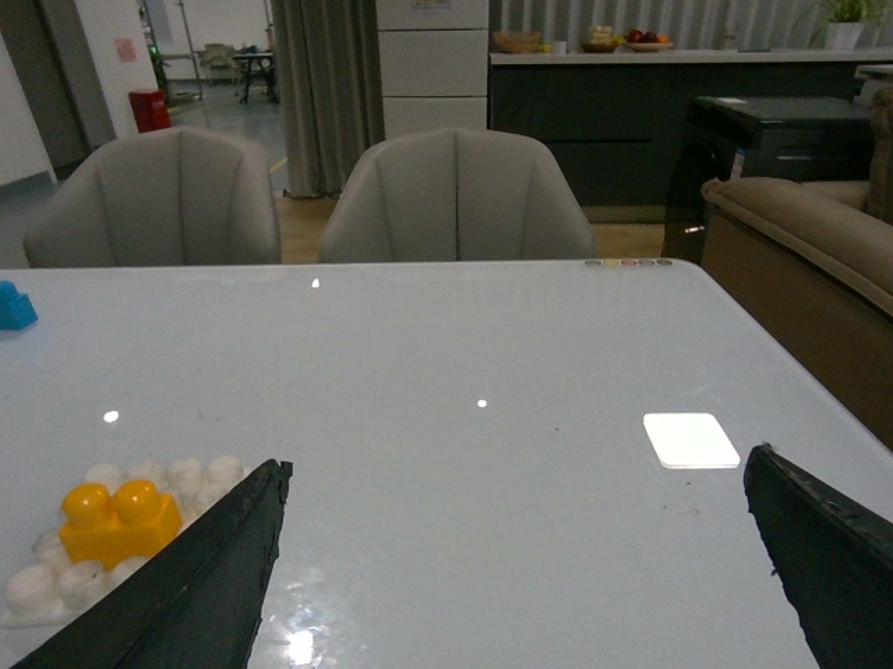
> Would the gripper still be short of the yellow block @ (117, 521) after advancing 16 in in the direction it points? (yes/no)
no
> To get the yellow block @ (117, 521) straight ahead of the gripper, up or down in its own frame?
down
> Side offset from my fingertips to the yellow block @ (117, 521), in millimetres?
left: 227
